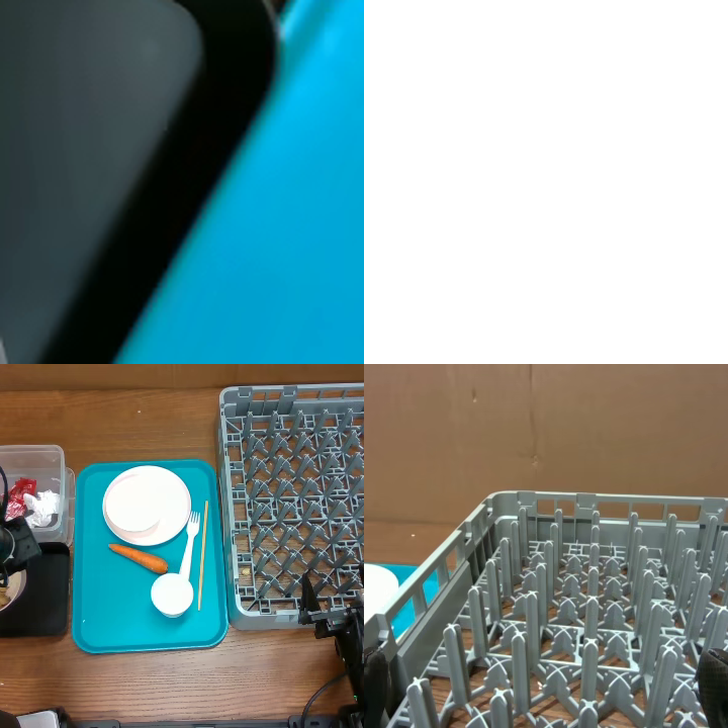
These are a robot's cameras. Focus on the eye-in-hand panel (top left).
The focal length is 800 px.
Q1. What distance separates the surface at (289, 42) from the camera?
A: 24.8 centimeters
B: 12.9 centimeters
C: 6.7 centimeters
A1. A: 24.8 centimeters

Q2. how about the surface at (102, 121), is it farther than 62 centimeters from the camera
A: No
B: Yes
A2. A: No

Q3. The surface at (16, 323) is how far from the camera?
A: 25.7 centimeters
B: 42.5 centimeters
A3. A: 25.7 centimeters

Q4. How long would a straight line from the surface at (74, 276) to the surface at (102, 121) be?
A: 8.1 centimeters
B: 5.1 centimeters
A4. B: 5.1 centimeters

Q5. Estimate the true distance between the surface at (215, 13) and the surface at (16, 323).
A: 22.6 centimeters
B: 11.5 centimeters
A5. B: 11.5 centimeters

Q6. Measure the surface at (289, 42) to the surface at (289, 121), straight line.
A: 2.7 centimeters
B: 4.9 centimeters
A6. A: 2.7 centimeters

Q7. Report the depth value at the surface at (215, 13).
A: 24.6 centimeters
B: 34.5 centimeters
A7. A: 24.6 centimeters

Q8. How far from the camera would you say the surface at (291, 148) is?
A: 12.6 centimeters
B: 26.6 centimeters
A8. B: 26.6 centimeters

